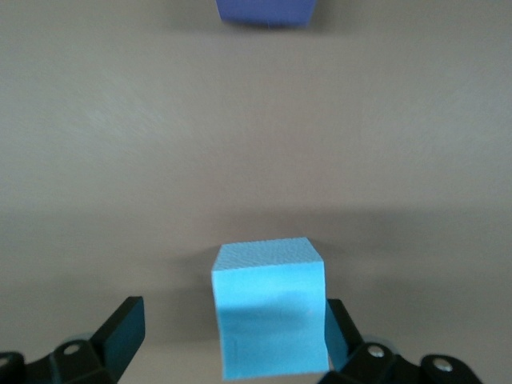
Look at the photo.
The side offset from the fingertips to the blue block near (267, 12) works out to 1.7 cm right.
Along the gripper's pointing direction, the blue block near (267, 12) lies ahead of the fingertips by 4.0 cm.
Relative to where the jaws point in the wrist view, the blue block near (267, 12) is 16.5 cm up.
